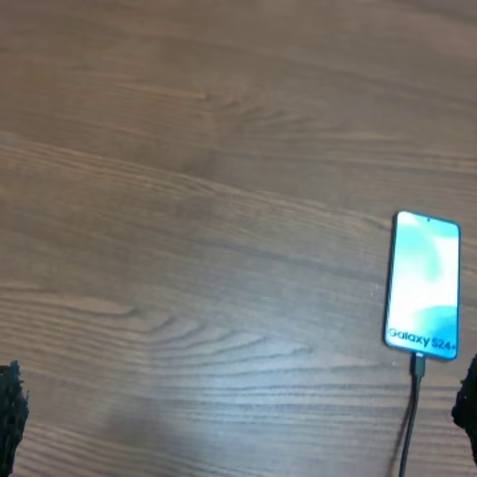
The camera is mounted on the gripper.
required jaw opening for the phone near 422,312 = 7.7 centimetres
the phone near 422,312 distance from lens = 44.8 centimetres
